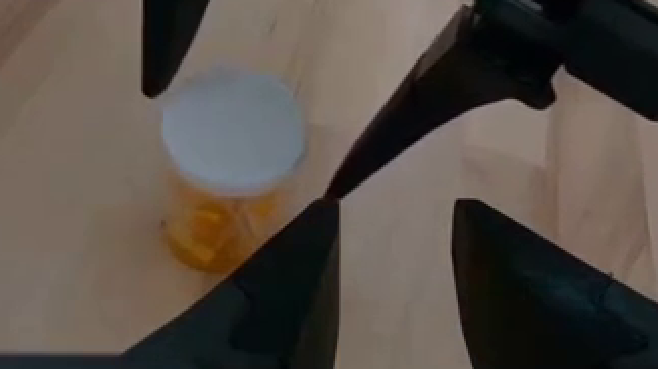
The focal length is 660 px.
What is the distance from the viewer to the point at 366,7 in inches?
13.56

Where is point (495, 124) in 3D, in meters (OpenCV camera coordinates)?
(0.082, -0.030, 0.318)

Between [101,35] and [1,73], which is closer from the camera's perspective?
[1,73]

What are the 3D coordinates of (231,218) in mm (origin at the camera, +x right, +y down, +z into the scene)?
(-31, 11, 213)

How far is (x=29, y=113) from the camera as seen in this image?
263 millimetres

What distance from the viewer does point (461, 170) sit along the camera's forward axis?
0.976 feet

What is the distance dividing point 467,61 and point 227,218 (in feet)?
0.31

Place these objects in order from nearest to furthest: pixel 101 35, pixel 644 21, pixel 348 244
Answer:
pixel 644 21
pixel 348 244
pixel 101 35

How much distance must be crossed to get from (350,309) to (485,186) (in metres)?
0.09

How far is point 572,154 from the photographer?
0.32 metres

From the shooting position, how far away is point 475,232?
0.301 ft

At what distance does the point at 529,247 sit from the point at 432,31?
277 mm

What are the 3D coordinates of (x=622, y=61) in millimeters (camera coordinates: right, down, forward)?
(67, -28, 144)

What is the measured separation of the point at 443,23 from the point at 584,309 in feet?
0.99

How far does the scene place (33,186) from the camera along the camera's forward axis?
0.25 meters

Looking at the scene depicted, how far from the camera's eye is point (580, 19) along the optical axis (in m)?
0.14

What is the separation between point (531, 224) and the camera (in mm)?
289

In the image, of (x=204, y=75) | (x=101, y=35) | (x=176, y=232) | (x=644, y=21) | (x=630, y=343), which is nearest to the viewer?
(x=630, y=343)

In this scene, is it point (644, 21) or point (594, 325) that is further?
point (644, 21)

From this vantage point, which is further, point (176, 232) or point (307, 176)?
point (307, 176)

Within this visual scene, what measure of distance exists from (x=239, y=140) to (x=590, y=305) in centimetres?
14.2

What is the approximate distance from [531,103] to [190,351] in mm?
119

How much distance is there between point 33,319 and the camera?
0.22 m
